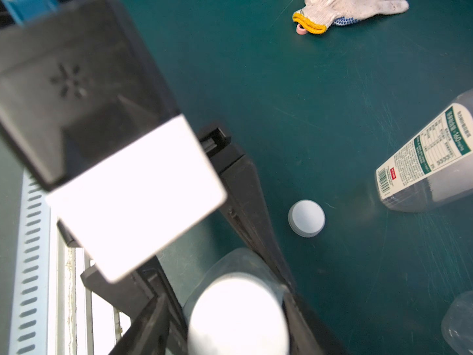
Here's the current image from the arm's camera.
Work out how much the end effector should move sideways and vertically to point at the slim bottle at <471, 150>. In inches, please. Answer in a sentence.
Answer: For a straight-on approach to the slim bottle at <471, 150>, shift the end effector 7 inches right and 1 inch up.
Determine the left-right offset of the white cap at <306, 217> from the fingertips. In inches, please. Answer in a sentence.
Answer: The left/right displacement of the white cap at <306, 217> relative to the tool tip is 4 inches right.
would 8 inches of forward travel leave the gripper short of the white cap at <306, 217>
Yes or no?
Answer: No.
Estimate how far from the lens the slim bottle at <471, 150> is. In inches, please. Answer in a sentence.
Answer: The slim bottle at <471, 150> is at a depth of 7 inches.
